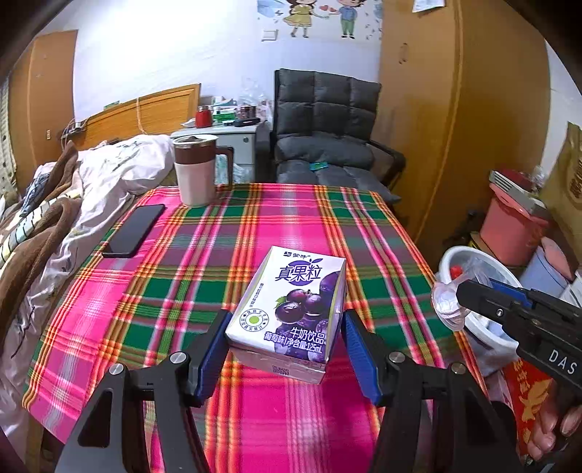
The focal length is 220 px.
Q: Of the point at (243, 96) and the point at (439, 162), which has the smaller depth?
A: The point at (439, 162) sits closer.
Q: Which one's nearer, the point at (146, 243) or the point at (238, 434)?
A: The point at (238, 434), by the look of it.
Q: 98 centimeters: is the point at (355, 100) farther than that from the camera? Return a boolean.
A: False
